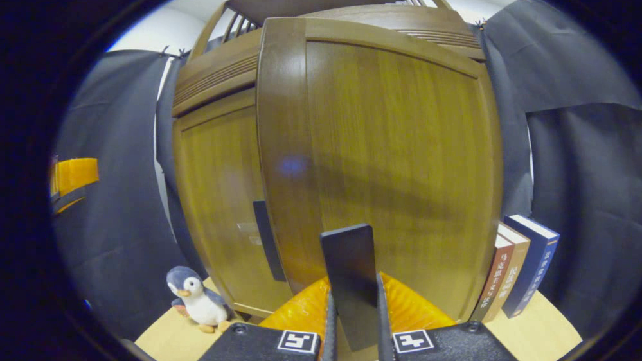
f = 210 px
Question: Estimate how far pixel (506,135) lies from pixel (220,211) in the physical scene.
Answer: Approx. 111.5 cm

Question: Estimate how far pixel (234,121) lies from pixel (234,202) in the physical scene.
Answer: Approx. 14.5 cm

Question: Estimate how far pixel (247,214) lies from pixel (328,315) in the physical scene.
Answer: Approx. 25.7 cm

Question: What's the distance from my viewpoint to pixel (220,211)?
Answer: Approx. 32.5 cm

